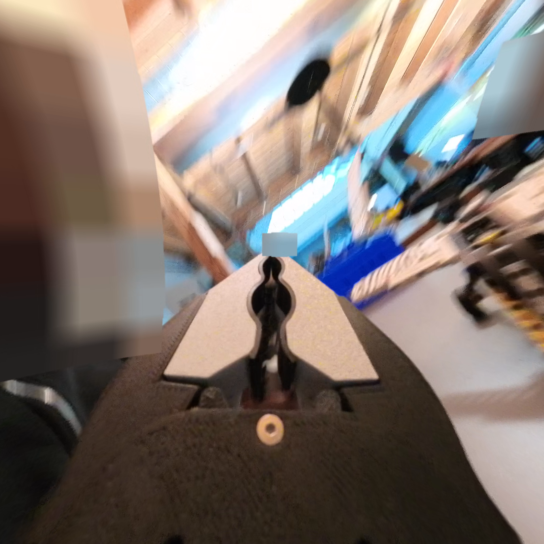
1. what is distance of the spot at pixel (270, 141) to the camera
4639 millimeters
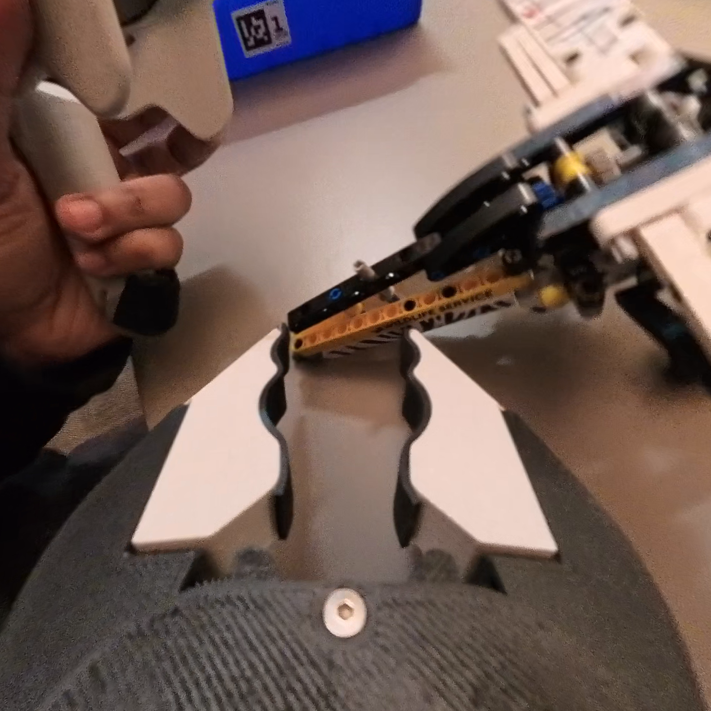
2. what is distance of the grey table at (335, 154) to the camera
254 millimeters
